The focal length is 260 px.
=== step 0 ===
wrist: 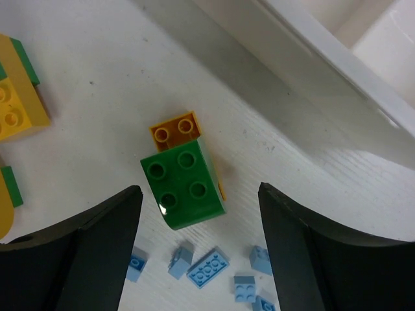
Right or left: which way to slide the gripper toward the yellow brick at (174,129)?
left
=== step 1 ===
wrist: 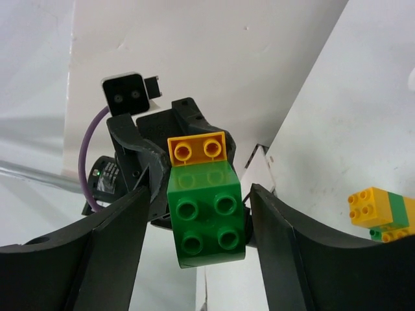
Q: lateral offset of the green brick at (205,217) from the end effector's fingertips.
0.4 centimetres to the right
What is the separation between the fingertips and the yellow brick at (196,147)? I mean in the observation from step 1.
2.5 centimetres
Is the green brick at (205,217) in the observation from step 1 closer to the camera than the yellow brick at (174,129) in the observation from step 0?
yep
